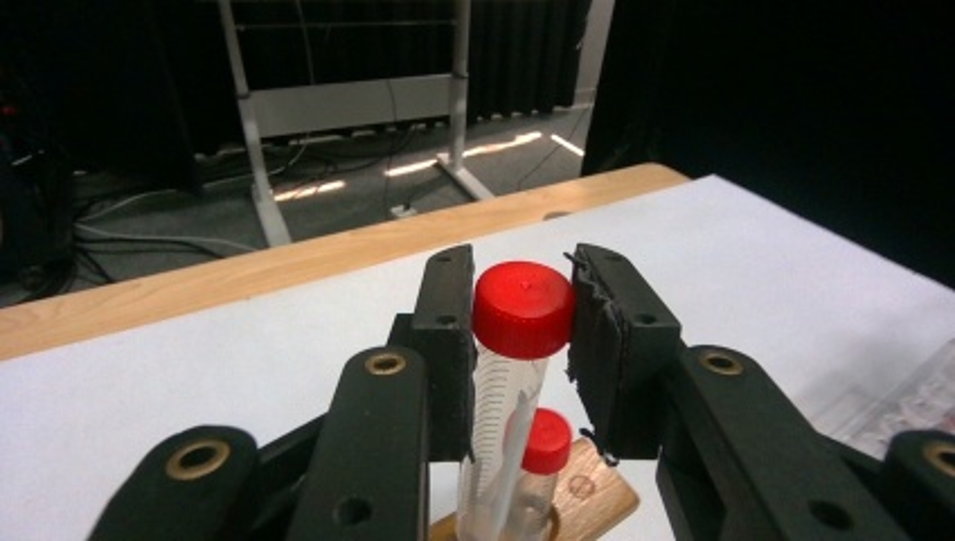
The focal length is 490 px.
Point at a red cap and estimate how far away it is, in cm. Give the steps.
Location: (521, 291)
Endpoints: (523, 262), (523, 359)
Apparent size = 359 - 262 = 97 px
Real size ≈ 2.0 cm
Depth = focal length × real size / apparent size = 490 × 2.0 / 97 = 10.1 cm
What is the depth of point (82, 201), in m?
1.671
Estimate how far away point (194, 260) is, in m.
1.462
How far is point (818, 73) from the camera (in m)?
1.026
